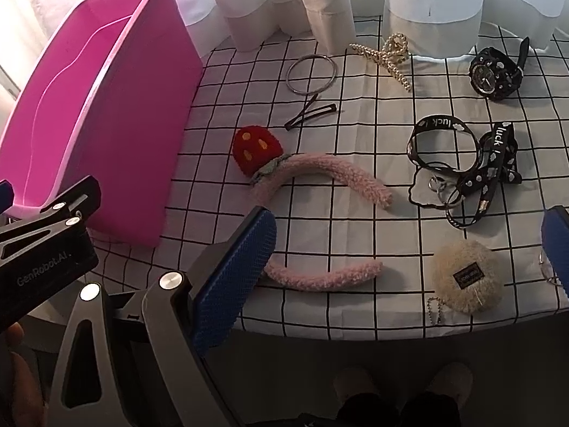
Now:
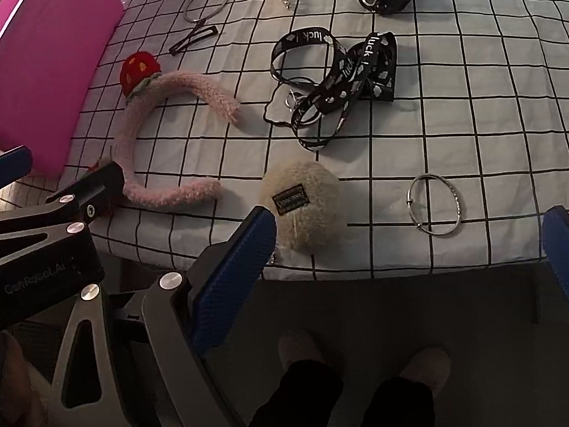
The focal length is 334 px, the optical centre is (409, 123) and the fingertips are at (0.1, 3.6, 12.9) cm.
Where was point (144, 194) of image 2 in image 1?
[300, 278]
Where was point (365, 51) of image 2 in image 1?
[495, 141]
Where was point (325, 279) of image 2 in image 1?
[478, 330]
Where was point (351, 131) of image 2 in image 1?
[490, 210]
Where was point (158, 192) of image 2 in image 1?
[319, 276]
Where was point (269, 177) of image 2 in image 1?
[443, 258]
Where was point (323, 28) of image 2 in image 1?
[452, 116]
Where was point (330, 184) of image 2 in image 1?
[493, 259]
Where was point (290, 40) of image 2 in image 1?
[420, 126]
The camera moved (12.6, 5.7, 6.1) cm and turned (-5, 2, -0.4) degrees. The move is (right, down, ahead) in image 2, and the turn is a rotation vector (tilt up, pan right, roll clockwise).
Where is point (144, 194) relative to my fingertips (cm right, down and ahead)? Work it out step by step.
In image 1: (300, 278)
Lens distortion: too large to triangulate
Depth by eye ≈ 22.4 cm
Right of the camera ≈ -23.8 cm
Down from the camera ≈ 6.4 cm
Offset = (right, down, depth) - fingertips = (-23.8, 6.4, 22.4) - (0.1, 3.6, 12.9) = (-23.9, 2.8, 9.5) cm
Is that point where the fingertips would close? no
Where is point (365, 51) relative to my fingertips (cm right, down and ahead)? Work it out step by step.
In image 1: (495, 141)
Lens distortion: small
With the camera's turn undone = (495, 141) rotated by (5, -2, 0.4) degrees = (483, 112)
Parallax in x = 483 - 365 = 118 px
Pixels from centre = 483 - 409 = 74 px
Depth = (focal length * move right - pixels from centre * move ahead) / parallax = (334 * 12.6 - 74 * 6.1) / 118 = (4208.4 - 451.4) / 118 = 3757 / 118 = 31.8 cm
Right of the camera ≈ -4.3 cm
Down from the camera ≈ -7.0 cm
Offset = (right, down, depth) - fingertips = (-4.3, -7.0, 31.8) - (0.1, 3.6, 12.9) = (-4.4, -10.6, 18.9) cm
Is that point where the fingertips would close? no
